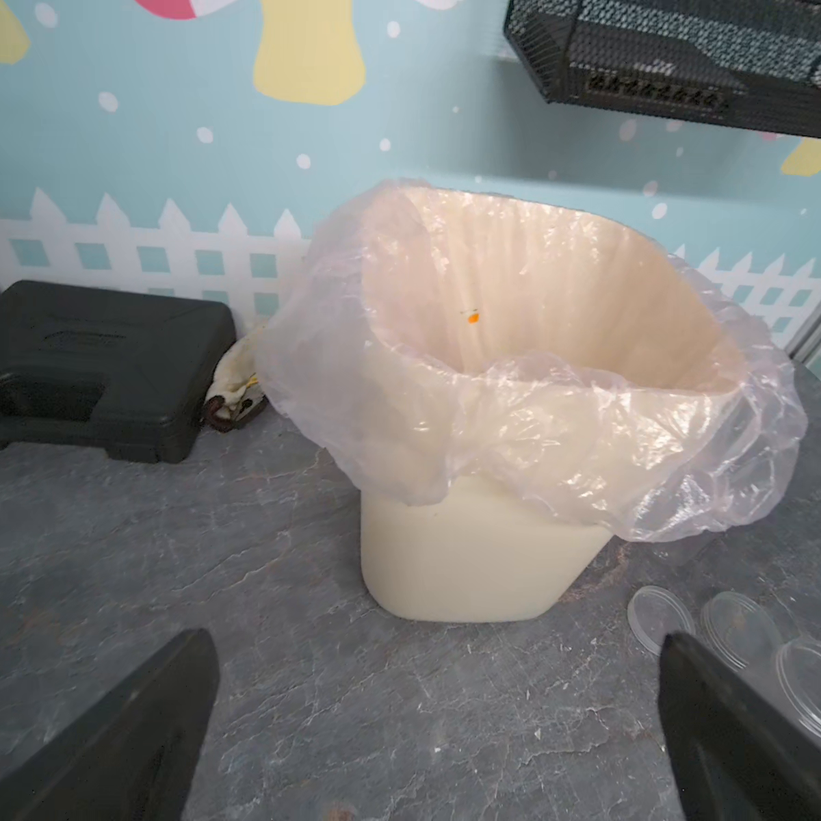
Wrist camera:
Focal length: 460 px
How much should the claw move across and up or down to aim at the waste bin at column 543, row 395 in m? Round it. Format: JSON Positive means right and down.

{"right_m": 0.04, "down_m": -0.01}

How far ahead along the tool axis is the waste bin at column 543, row 395 from the TCP in m? Round it. Format: JSON

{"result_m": 0.10}

